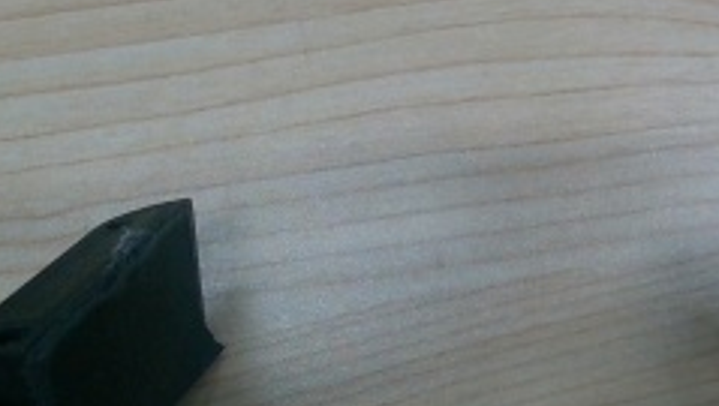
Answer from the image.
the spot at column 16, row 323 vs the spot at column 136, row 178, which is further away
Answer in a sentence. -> In this photo, of the spot at column 16, row 323 and the spot at column 136, row 178, the more distant one is the spot at column 136, row 178.
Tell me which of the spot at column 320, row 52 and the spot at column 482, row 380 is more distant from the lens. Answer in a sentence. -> Between the spot at column 320, row 52 and the spot at column 482, row 380, the more distant from the lens is the spot at column 320, row 52.
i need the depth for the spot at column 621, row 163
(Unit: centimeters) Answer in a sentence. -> The camera's distance to the spot at column 621, row 163 comes out to 11 cm.
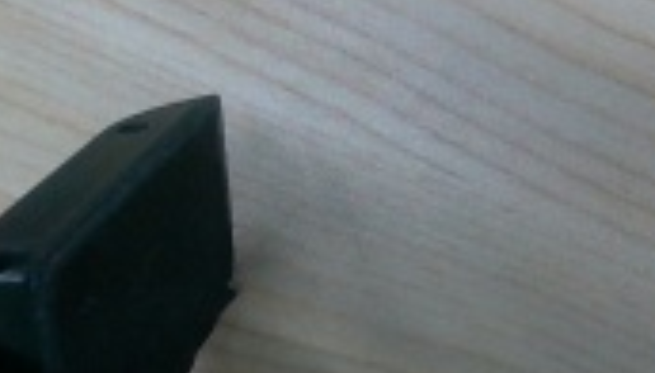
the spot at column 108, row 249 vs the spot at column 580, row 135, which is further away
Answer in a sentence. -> In this photo, of the spot at column 108, row 249 and the spot at column 580, row 135, the more distant one is the spot at column 580, row 135.
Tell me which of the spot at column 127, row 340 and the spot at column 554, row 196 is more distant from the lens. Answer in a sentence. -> Between the spot at column 127, row 340 and the spot at column 554, row 196, the more distant from the lens is the spot at column 554, row 196.
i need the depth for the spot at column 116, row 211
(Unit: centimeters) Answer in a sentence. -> The camera's distance to the spot at column 116, row 211 comes out to 7 cm.
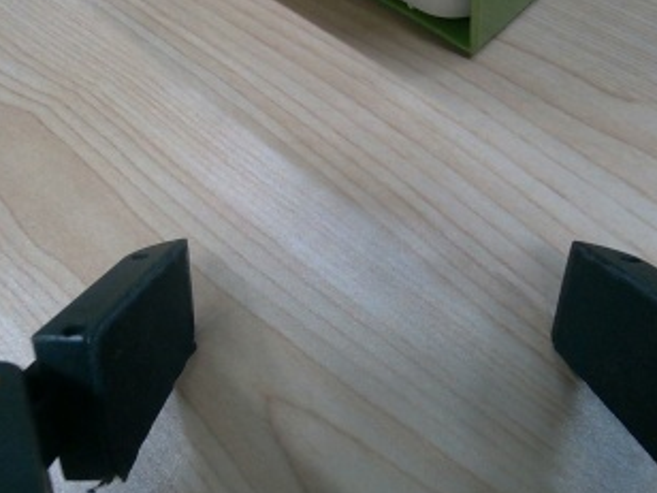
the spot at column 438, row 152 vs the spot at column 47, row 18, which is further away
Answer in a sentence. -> In this photo, of the spot at column 438, row 152 and the spot at column 47, row 18, the more distant one is the spot at column 47, row 18.
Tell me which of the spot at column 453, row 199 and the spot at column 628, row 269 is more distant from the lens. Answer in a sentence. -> Between the spot at column 453, row 199 and the spot at column 628, row 269, the more distant from the lens is the spot at column 453, row 199.
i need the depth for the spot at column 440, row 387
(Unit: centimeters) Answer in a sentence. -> The camera's distance to the spot at column 440, row 387 comes out to 10 cm.
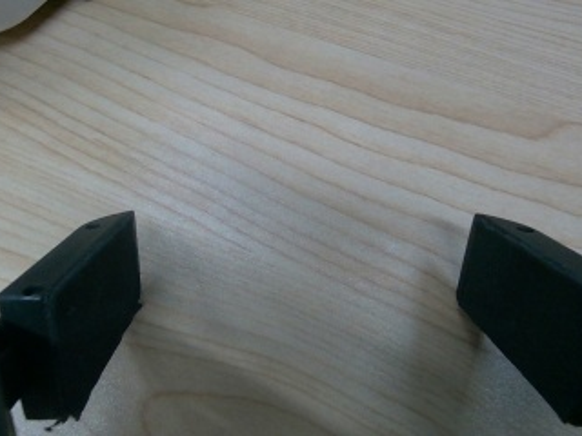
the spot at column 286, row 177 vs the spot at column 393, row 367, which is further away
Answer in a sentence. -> In this photo, of the spot at column 286, row 177 and the spot at column 393, row 367, the more distant one is the spot at column 286, row 177.
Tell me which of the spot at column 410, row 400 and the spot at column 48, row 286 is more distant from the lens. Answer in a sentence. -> Between the spot at column 410, row 400 and the spot at column 48, row 286, the more distant from the lens is the spot at column 410, row 400.
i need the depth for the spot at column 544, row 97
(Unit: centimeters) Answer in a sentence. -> The camera's distance to the spot at column 544, row 97 comes out to 14 cm.
